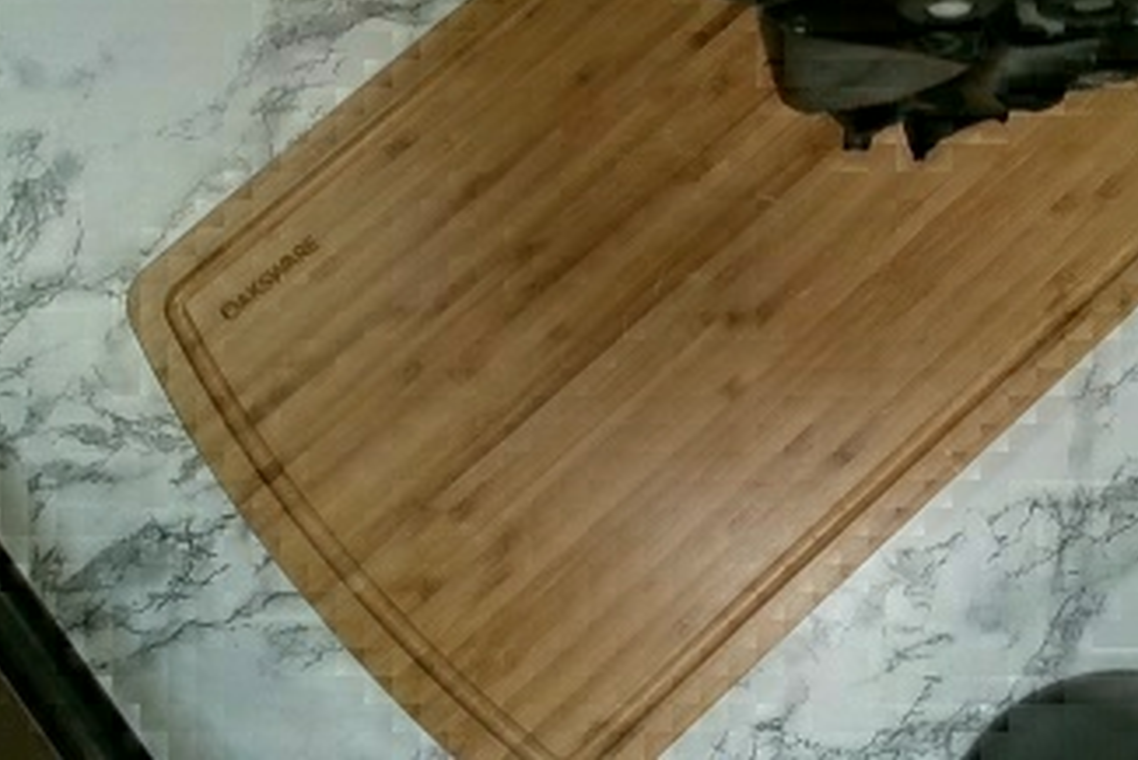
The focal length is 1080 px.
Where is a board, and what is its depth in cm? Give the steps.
Location: (681, 376)
Edges: (451, 18), (901, 518)
Size in the image = √((901 - 451)² + (518 - 18)²) = 673 px
Physical size ≈ 29.2 cm
Distance = focal length · physical size / size in the image = 1080 · 29.2 / 673 = 46.9 cm
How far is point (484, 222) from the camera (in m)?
0.463
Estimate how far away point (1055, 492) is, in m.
0.458
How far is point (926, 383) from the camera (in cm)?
44.8
